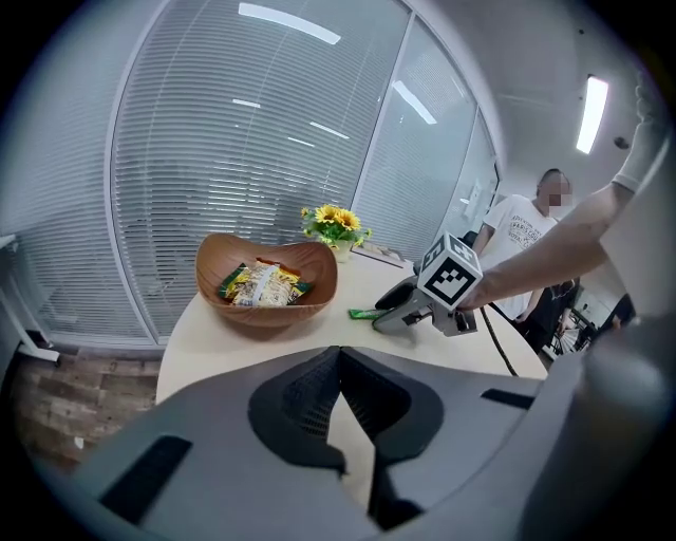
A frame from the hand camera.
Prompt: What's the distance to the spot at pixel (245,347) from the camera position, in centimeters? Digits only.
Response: 18.3

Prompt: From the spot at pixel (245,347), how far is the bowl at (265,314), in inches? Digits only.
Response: 3.6

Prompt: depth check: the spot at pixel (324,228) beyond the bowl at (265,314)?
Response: Yes

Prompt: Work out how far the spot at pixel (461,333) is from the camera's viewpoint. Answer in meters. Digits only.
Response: 0.220

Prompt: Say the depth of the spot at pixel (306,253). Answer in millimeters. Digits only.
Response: 342

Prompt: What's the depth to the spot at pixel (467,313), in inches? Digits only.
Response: 9.0

